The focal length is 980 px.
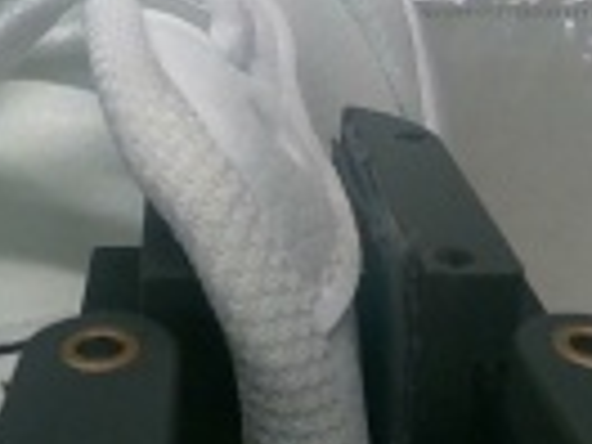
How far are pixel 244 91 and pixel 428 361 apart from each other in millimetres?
30

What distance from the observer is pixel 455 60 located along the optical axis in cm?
26.8

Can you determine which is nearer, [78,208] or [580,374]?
[580,374]

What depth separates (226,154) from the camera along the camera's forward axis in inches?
3.22

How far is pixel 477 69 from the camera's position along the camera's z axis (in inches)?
10.41

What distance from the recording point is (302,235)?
0.083 m

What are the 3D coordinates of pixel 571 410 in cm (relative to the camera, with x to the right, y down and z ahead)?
(1.8, 1.2, 6.7)

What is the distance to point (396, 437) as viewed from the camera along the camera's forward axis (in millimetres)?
80

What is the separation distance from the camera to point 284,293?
0.078m

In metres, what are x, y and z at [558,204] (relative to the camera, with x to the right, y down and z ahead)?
(0.061, -0.005, 0.236)

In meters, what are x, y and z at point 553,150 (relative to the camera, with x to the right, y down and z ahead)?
(0.062, -0.018, 0.244)

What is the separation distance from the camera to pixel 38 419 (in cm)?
6.4

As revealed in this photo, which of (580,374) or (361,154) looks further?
(361,154)

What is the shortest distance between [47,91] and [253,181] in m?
0.042

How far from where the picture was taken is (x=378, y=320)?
0.083m

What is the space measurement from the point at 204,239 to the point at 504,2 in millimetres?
217

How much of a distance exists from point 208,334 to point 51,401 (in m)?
0.018

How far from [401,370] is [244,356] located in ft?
0.041

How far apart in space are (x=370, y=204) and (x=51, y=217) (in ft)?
0.133

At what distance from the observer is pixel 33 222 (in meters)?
0.111
